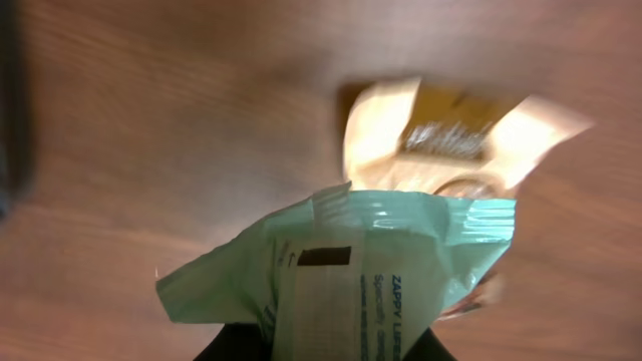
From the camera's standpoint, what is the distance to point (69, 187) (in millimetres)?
289

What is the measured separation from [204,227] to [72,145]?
129 mm

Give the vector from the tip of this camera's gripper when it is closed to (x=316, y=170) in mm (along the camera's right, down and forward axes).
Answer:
(-5, -43, 197)

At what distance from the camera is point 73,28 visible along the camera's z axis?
0.785ft

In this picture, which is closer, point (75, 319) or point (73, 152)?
point (73, 152)

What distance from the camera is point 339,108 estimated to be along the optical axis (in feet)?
0.889

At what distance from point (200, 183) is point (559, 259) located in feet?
1.228

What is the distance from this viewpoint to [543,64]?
0.263 metres

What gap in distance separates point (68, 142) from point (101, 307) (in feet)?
0.600

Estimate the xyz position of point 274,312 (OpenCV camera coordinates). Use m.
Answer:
(-0.010, 0.028, 0.069)

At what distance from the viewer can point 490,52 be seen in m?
0.258

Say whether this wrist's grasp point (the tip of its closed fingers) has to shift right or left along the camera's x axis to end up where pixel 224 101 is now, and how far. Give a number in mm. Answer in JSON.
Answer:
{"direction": "left", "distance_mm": 79}

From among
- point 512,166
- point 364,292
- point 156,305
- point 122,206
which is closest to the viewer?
point 364,292

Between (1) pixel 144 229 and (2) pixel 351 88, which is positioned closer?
(2) pixel 351 88

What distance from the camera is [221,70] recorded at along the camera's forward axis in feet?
0.837

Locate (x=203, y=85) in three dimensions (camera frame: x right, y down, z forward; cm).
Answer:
(-9.5, -7.6, 25.9)

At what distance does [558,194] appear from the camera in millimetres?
312

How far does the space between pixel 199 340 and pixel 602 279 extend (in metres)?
0.456

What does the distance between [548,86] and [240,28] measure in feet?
0.837

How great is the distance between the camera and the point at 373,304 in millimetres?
65

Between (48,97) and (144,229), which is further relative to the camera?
(144,229)

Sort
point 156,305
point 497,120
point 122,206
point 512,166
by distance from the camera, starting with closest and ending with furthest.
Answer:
point 497,120 < point 512,166 < point 122,206 < point 156,305

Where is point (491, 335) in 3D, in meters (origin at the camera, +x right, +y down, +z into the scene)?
(0.200, 0.184, 0.384)

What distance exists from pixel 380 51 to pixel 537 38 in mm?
125

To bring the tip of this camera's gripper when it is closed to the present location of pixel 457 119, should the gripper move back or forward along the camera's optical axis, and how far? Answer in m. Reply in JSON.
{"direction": "forward", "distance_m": 0.145}

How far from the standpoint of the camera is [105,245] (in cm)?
31.4

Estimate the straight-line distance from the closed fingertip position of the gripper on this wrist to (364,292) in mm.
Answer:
32
